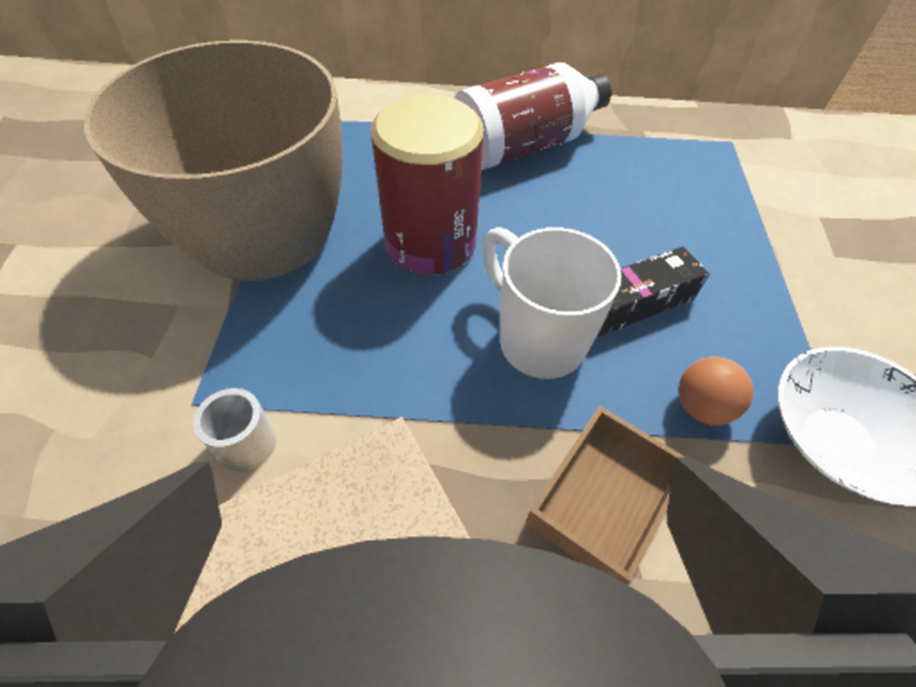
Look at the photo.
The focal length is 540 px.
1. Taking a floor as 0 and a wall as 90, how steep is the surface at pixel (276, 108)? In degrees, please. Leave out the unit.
81
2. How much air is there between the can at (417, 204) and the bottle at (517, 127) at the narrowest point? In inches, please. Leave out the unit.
2
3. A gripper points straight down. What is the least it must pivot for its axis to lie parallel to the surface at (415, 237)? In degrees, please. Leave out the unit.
0
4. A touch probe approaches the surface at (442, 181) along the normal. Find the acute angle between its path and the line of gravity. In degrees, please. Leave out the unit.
90
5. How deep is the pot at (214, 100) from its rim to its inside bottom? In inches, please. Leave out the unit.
4
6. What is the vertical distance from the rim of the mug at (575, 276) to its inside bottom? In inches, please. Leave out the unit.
3
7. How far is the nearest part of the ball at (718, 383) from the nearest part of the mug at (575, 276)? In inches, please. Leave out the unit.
2
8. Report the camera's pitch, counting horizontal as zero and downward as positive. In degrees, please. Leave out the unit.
55
